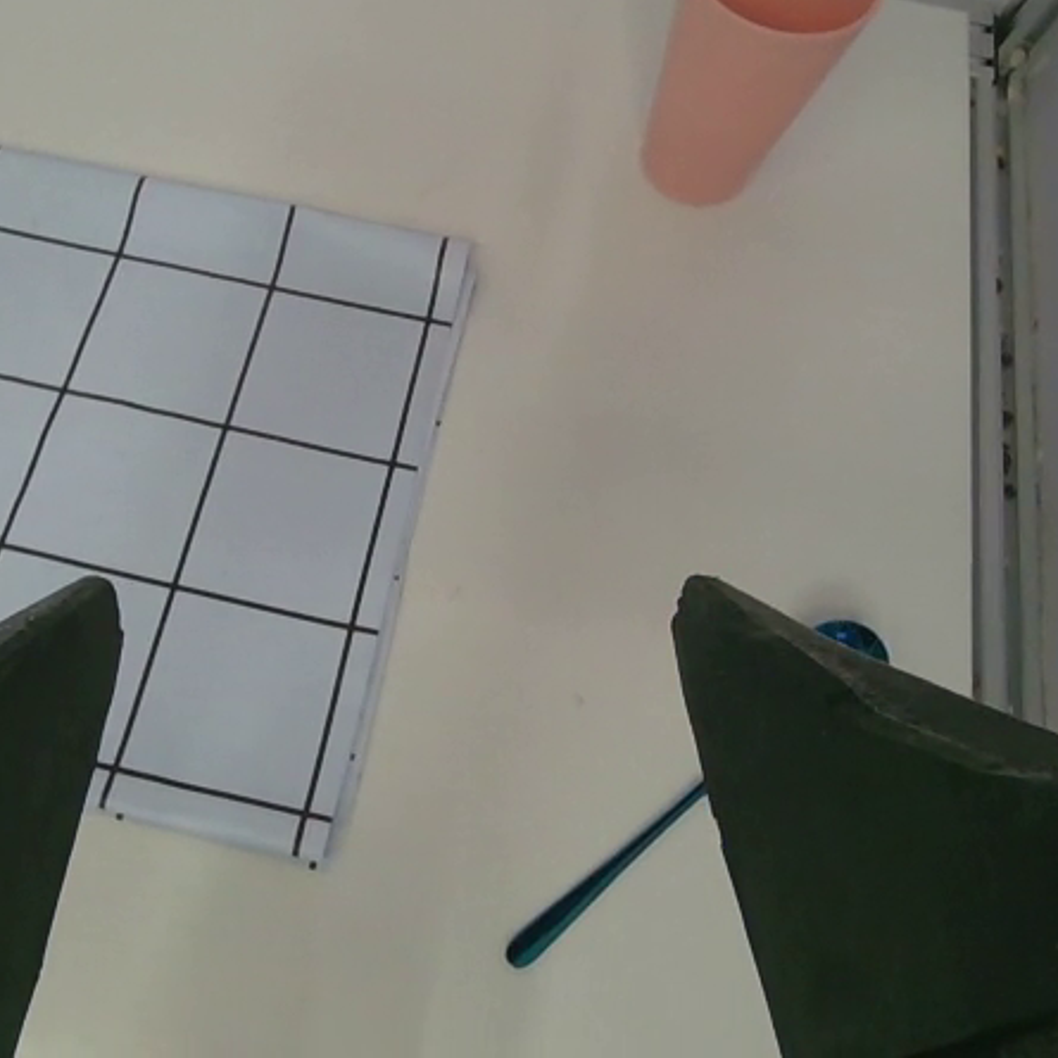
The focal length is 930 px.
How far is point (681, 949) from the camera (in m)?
0.376
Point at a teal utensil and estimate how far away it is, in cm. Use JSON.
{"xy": [555, 921], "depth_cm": 37.6}
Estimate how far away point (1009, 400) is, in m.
0.508
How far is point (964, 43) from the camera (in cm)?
57.6
